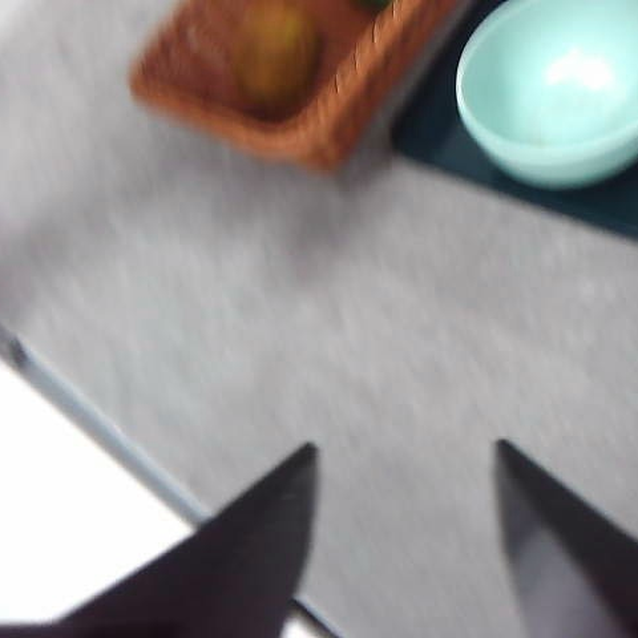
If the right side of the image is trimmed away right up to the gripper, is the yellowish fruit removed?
no
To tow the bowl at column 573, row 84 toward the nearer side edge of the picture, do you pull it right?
yes
